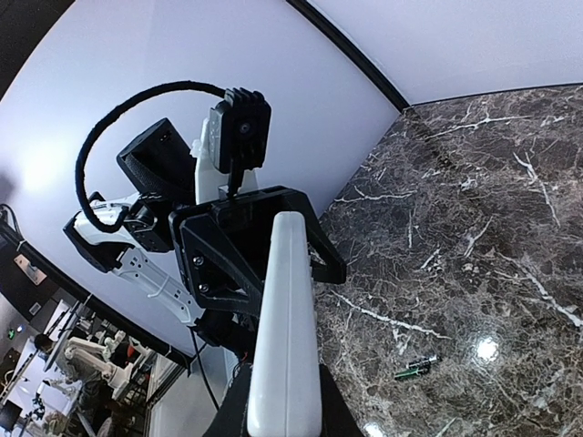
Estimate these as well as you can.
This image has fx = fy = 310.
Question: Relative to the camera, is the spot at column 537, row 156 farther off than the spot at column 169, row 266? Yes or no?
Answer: No

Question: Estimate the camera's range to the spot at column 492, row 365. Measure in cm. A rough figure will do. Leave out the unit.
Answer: 25

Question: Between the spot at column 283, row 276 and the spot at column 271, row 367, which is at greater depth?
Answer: spot at column 283, row 276

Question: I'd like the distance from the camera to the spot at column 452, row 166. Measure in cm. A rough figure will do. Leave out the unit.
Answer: 50

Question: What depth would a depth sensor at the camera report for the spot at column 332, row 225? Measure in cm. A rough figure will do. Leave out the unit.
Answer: 74

